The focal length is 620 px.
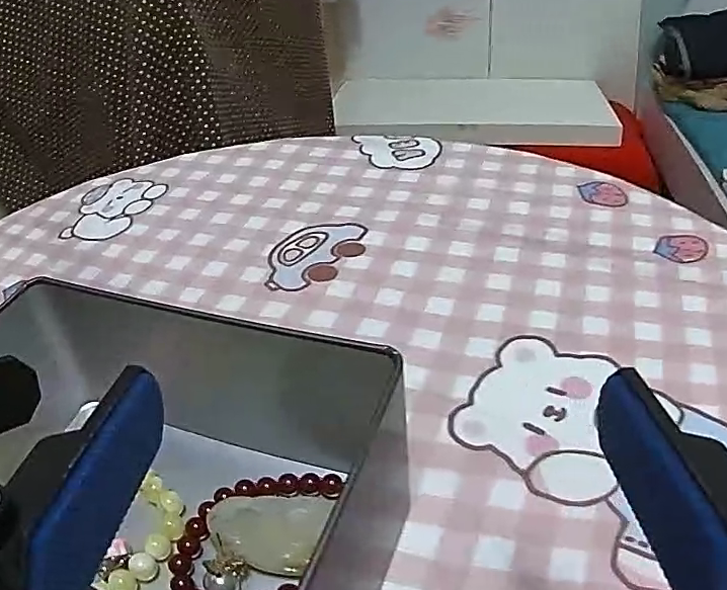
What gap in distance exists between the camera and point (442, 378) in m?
0.25

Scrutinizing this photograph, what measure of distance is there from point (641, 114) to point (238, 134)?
3.277ft

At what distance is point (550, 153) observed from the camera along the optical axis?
4.014ft

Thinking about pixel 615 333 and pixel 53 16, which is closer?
pixel 615 333

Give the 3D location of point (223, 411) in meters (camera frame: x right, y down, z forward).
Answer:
(-0.049, 0.042, 0.216)

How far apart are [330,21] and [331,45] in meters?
0.06

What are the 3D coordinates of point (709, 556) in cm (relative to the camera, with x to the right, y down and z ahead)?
(4.4, 3.6, 6.7)

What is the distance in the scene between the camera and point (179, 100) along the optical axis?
0.77 m

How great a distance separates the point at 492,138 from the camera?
1.25 metres

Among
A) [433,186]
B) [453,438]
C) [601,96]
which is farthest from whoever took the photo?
[601,96]

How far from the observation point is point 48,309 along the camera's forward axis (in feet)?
0.70

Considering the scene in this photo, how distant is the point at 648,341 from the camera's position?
0.26 m

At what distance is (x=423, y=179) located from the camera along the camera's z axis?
387 millimetres

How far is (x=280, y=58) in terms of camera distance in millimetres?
977

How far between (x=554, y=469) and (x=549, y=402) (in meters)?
0.03

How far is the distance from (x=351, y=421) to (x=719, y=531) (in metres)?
0.14

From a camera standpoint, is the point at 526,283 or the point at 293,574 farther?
the point at 526,283

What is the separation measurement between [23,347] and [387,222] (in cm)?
20.9

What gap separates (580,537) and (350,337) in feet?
0.44

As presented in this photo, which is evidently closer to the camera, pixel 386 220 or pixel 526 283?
pixel 526 283

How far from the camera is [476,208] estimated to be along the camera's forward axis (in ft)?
1.16

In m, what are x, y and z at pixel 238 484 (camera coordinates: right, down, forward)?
(-0.043, 0.067, 0.209)

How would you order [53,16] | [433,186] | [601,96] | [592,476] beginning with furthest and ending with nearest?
[601,96] → [53,16] → [433,186] → [592,476]
